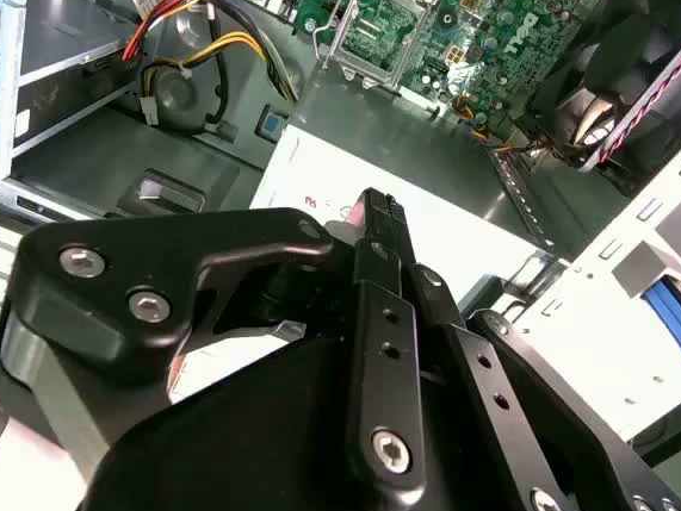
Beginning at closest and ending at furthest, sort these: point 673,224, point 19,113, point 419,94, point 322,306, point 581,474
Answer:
point 581,474, point 322,306, point 19,113, point 419,94, point 673,224

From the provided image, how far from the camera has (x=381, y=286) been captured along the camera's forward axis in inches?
4.15

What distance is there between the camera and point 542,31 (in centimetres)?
29.3

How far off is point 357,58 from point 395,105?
0.126ft

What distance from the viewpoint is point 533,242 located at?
22.3 centimetres

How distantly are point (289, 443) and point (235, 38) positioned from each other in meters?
0.258

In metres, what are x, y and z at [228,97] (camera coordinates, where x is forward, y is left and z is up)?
(0.339, 0.081, 0.115)

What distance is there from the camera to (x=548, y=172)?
11.41 inches

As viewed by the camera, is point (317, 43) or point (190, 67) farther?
point (317, 43)

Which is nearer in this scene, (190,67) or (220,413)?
(220,413)

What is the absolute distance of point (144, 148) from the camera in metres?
0.320

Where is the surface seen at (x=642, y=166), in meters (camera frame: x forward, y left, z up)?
(0.193, -0.125, 0.037)

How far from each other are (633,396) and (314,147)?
18.90 inches

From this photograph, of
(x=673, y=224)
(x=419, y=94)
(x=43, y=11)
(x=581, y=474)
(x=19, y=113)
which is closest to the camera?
(x=581, y=474)

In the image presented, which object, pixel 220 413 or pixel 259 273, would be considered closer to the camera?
pixel 220 413

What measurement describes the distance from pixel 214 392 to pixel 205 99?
12.29 inches

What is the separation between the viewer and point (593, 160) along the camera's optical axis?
194mm

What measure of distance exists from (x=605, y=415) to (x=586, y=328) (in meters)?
0.137

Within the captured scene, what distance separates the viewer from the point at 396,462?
63mm

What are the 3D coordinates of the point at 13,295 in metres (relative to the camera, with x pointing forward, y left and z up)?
(0.070, 0.049, -0.006)

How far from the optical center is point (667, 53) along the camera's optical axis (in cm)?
19.0

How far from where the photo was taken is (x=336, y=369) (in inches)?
3.35

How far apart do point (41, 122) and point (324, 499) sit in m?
0.244
